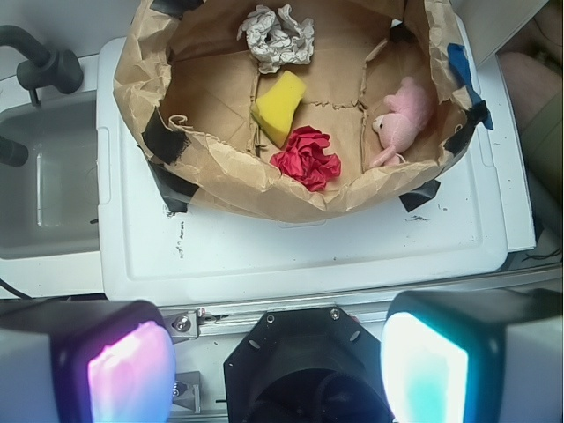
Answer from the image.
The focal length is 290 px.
Q1. Report the depth value at the sponge.
A1. 26.4 cm

Q2. Locate a red cloth ball with one point.
A2. (x=307, y=158)

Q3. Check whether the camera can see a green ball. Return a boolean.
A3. False

Q4. Quick one: depth of the grey sink near (x=48, y=189)?
A4. 31.5 cm

Q5. Depth to the spot at pixel (x=50, y=137), please.
A5. 32.0 cm

